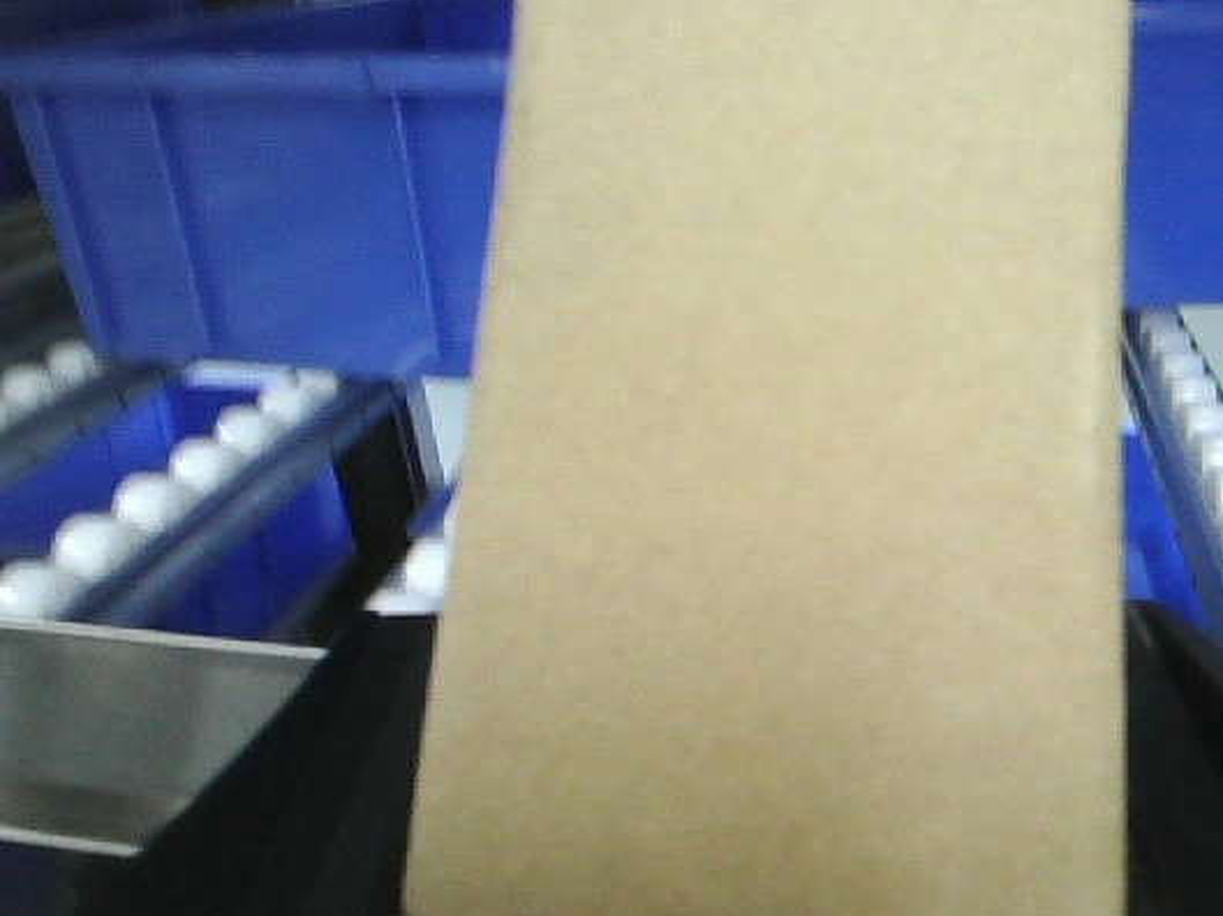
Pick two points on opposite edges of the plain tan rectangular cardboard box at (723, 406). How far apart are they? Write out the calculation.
True size ≈ 4.6 cm
Edge pixels: (475, 405), (1120, 409)
Size in the image = √((1120 − 475)² + (409 − 405)²) = 645 px
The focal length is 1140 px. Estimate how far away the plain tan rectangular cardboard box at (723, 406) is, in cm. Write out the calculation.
Depth = focal length × true size / size in the image = 1140 × 4.6 / 645 = 8.1 cm
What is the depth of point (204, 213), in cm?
60.2
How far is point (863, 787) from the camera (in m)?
0.075
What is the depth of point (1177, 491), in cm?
60.3
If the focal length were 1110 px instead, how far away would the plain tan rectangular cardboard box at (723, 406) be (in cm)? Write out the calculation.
Depth = focal length × true size / size in the image = 1110 × 4.6 / 645 = 7.9 cm
